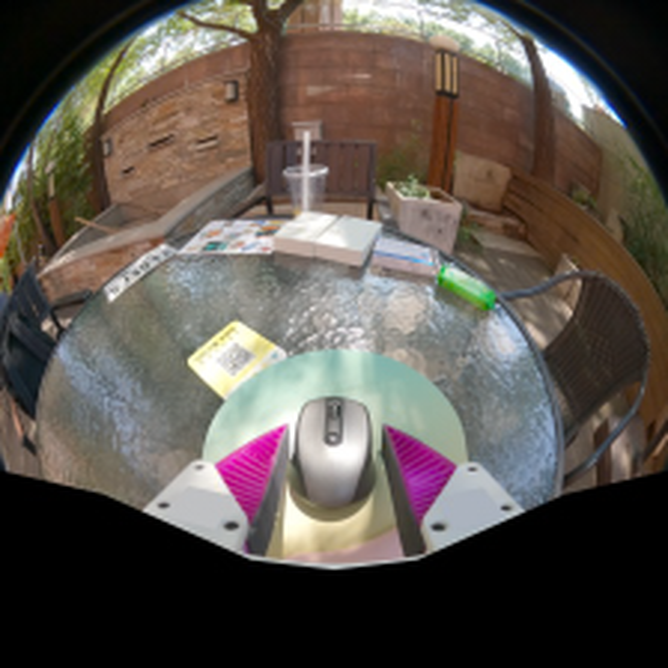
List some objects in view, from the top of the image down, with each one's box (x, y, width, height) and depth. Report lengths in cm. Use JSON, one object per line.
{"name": "black chair", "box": [233, 140, 143, 81], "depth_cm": 92.9}
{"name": "clear plastic cup", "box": [283, 164, 45, 51], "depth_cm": 45.6}
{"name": "white rectangular planter", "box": [385, 182, 77, 71], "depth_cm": 147.6}
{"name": "blue white book", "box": [373, 239, 65, 38], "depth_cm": 37.9}
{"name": "white sign strip", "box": [104, 245, 72, 56], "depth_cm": 43.2}
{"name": "green plastic bottle", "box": [438, 262, 57, 48], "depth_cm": 34.4}
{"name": "yellow QR code card", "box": [188, 322, 98, 78], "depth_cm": 26.9}
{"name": "round pastel mouse pad", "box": [203, 349, 265, 215], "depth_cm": 23.5}
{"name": "silver computer mouse", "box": [292, 397, 84, 110], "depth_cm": 16.0}

